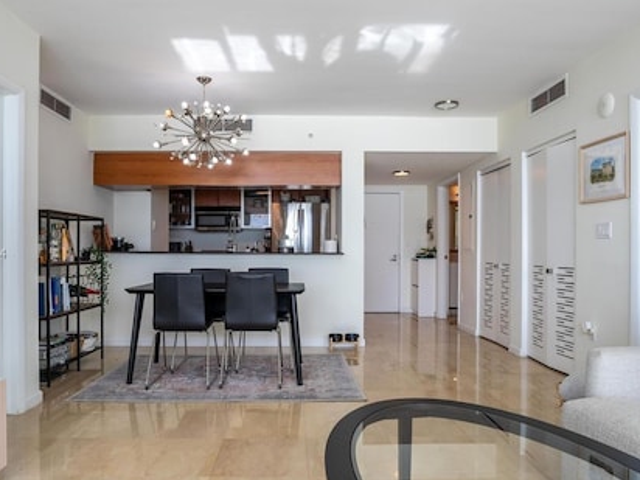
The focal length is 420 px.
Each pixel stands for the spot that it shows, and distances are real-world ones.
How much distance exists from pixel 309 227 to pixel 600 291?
335 cm

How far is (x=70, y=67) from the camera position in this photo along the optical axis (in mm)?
3296

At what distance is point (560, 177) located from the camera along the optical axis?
3646mm

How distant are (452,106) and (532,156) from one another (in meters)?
0.89

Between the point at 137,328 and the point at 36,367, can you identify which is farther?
the point at 137,328

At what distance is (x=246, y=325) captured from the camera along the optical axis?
3196 mm

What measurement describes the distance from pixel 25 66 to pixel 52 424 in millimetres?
2250

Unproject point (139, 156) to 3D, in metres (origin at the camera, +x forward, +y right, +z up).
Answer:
(4.49, -1.96, 0.90)

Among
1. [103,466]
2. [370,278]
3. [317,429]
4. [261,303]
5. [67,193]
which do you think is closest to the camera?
[103,466]

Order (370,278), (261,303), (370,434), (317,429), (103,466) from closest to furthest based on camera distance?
(370,434) < (103,466) < (317,429) < (261,303) < (370,278)

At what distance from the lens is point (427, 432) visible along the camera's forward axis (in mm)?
1329

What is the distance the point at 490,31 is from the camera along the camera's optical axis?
2.84 meters

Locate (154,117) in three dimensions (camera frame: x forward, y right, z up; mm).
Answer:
(4516, -1795, 1317)

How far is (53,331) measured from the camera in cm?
371

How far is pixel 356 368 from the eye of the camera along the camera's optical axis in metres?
3.68

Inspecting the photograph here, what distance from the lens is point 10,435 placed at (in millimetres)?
2243

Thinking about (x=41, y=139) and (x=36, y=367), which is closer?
(x=36, y=367)

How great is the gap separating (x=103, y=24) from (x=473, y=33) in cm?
239

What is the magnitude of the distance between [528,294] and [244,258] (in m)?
2.89

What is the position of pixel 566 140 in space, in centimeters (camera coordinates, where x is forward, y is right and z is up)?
(358, 202, 81)

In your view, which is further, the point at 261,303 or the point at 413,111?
the point at 413,111

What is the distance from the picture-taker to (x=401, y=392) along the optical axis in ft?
10.1

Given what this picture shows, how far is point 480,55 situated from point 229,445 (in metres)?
3.11
